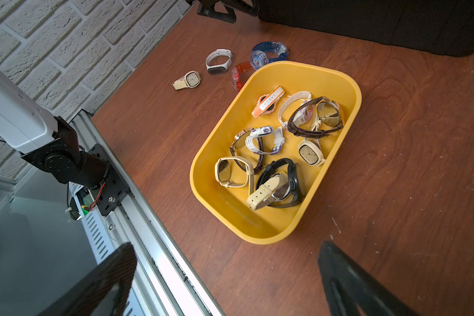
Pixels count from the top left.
In the plane normal to the approach direction, the tool must move to align with the red translucent watch near 245,66 by 3.0 centimetres right and 5.6 centimetres up.
The displacement from the fingertips to the beige watch near 190,81 in the end-effector frame is 10.0 centimetres left, 2.0 centimetres up and 40.9 centimetres forward.
Relative to the end effector, the yellow tray near 263,226 falls on the right.
The remaining forward travel before the fingers are even with the brown leather watch near 315,134 is 17.6 centimetres.
The depth of the red translucent watch near 245,66 is 39.8 centimetres.
The left/right gap between the gripper fingers and the brown leather watch near 315,134 measures 11.6 centimetres right.
